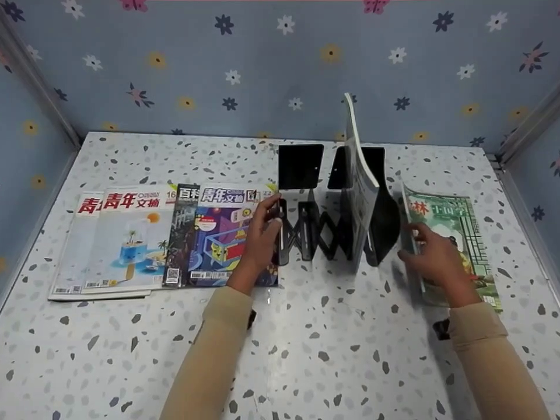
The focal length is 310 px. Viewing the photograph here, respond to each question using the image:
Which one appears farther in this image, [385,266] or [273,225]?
[385,266]

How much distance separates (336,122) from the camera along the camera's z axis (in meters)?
0.81

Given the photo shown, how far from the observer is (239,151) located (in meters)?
0.82

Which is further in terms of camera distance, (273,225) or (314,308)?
(314,308)

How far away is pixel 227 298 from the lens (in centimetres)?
48.4

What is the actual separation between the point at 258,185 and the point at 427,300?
17.61 inches

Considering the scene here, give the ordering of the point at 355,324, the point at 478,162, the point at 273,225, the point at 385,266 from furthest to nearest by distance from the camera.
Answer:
the point at 478,162
the point at 385,266
the point at 355,324
the point at 273,225

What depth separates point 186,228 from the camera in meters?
0.68

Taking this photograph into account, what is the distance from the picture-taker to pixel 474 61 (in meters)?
0.68

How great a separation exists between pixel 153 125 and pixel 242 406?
0.70 metres

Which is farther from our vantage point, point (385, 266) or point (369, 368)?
point (385, 266)

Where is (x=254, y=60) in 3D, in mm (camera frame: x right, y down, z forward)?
(-58, -334, 688)

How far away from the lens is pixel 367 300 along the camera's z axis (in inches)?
24.34

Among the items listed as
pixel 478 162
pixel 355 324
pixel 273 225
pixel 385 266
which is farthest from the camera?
pixel 478 162

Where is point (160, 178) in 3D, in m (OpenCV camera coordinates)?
(-0.296, -0.077, 0.761)

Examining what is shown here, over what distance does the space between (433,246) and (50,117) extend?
36.06 inches

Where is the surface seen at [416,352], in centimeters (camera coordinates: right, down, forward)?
(25.3, 26.4, 56.8)

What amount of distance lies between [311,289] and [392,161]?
43.0cm

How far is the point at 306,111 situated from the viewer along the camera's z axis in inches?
30.90

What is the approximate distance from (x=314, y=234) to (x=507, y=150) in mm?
628

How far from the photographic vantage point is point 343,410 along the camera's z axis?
1.688ft

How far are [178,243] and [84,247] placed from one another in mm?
197

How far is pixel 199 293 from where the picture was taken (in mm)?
609
